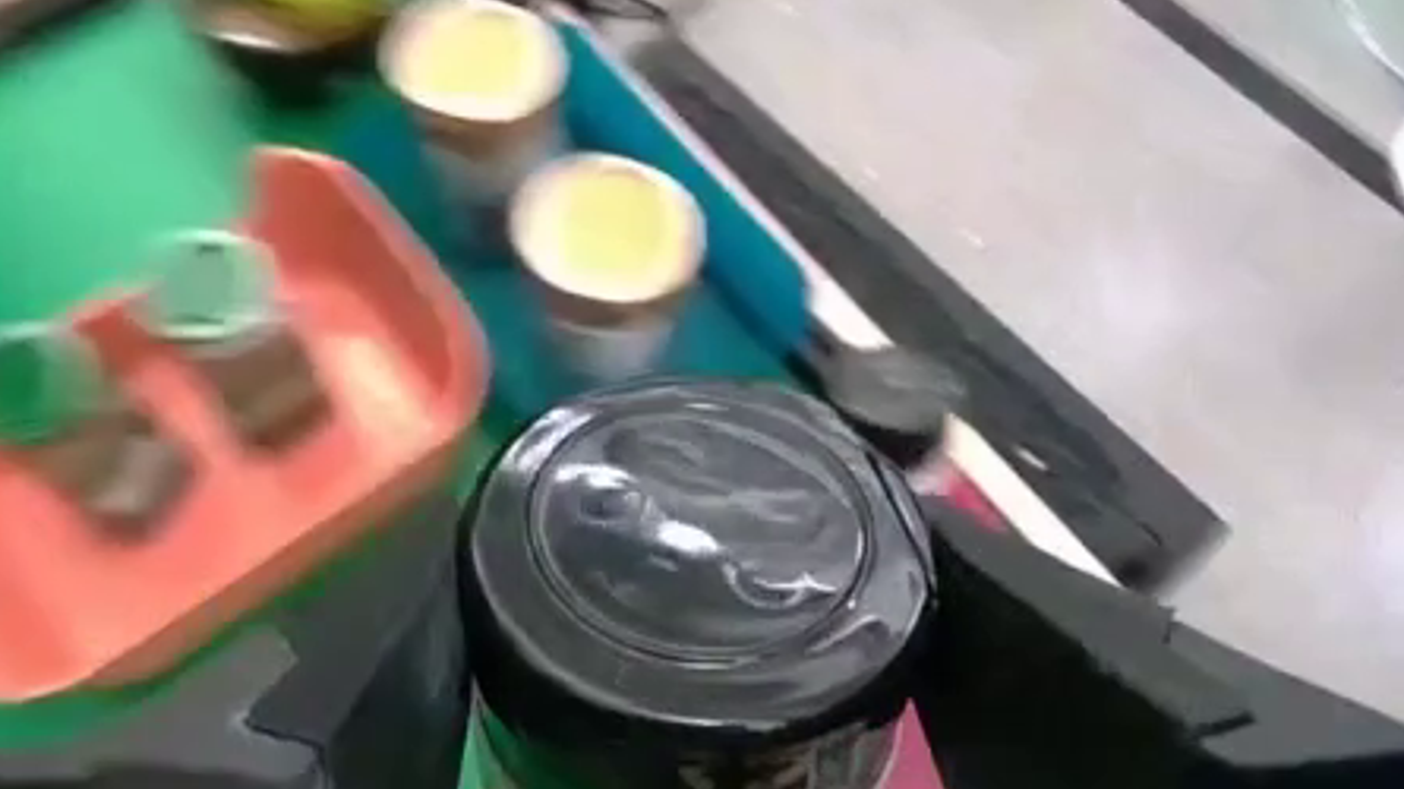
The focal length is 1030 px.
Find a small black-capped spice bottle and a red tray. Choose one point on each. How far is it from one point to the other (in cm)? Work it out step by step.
Small black-capped spice bottle: pixel (692, 534), depth ≈ 9.3 cm
Red tray: pixel (42, 610), depth ≈ 39.9 cm
Difference in the image plane ≈ 24.0 cm
Depth difference = 39.9 - 9.3 = 30.6 cm
Straight-line distance = √(difference in the image plane² + depth difference²) = √(24.0² + 30.6²) = 38.9 cm
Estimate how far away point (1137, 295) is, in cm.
146.6
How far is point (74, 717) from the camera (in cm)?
39.2
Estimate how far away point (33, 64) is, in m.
0.53
